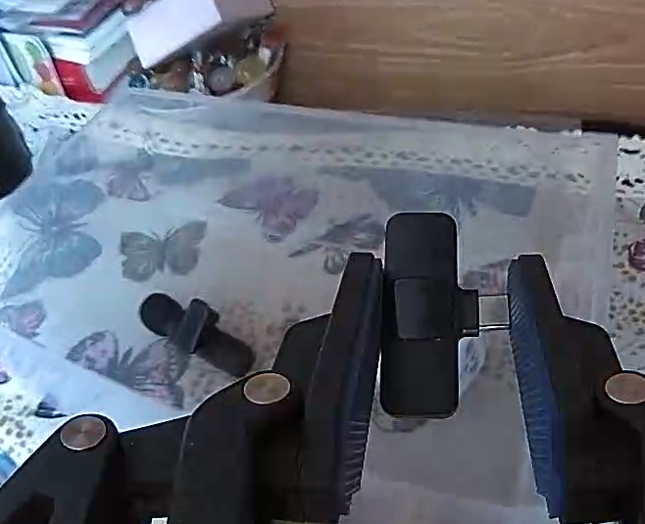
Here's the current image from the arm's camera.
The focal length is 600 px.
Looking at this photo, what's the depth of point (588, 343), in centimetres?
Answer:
Approximately 8.8 centimetres.
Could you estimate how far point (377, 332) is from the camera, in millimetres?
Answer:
Approximately 110 millimetres.
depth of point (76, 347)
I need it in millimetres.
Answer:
Approximately 289 millimetres.
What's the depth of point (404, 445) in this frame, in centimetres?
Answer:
Approximately 23.1 centimetres.
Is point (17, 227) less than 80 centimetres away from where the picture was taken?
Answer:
Yep.
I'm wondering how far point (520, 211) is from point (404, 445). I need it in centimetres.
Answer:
Approximately 14.2 centimetres.
